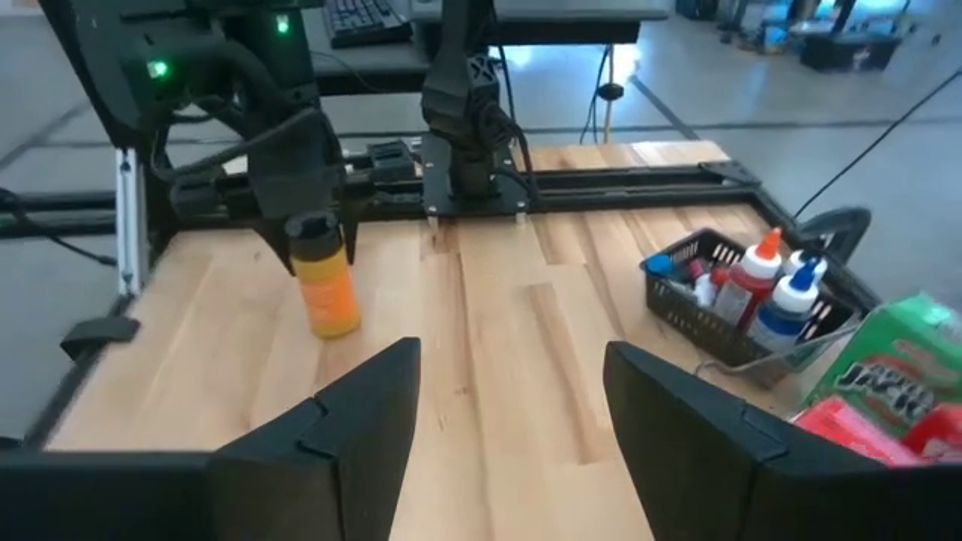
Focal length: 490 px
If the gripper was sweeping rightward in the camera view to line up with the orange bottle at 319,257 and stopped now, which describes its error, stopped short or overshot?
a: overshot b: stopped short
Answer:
a: overshot
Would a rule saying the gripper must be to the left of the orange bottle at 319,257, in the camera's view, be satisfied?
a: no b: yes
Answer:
a: no
